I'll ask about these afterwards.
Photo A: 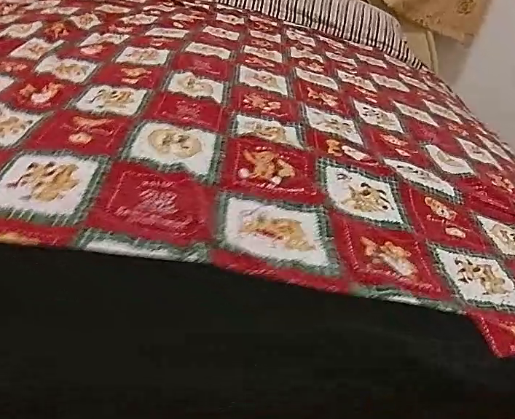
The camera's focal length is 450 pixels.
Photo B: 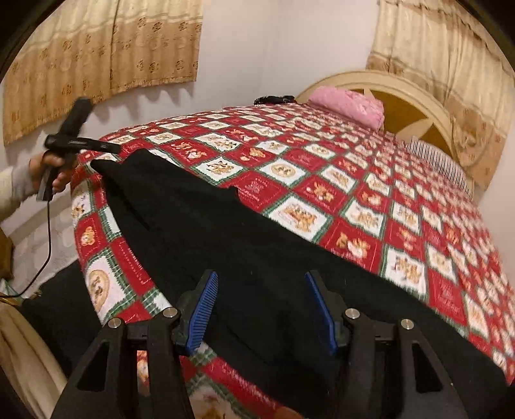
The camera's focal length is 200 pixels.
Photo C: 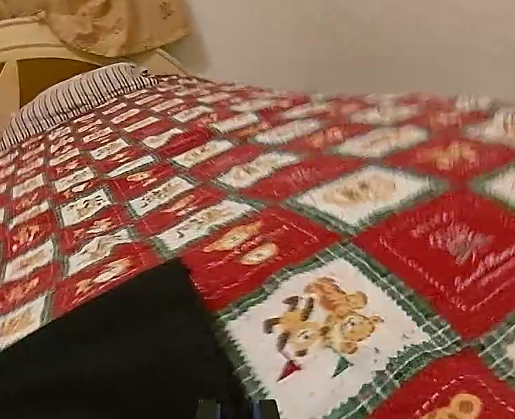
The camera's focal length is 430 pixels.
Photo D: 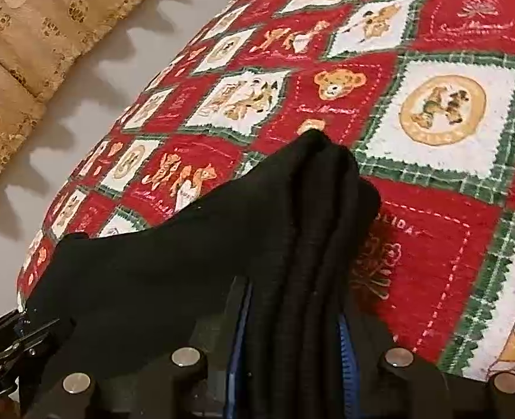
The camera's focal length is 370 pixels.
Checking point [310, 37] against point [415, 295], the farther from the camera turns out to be point [310, 37].
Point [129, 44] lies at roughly 1.25 metres from the camera.
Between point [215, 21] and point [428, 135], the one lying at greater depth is point [215, 21].
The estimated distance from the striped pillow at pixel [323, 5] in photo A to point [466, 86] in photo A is 0.77 metres.
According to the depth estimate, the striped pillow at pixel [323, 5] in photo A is 1.29 metres from the camera.
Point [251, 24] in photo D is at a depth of 0.44 metres.
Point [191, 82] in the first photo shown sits 0.60 metres from the camera.
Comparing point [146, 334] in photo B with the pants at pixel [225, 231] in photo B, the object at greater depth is the pants at pixel [225, 231] in photo B.
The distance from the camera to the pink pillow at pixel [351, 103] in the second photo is 1.12 metres.
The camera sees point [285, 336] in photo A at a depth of 0.23 metres.
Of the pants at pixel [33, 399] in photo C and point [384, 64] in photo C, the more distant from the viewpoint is point [384, 64] in photo C.
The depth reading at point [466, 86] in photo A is 1.69 metres.
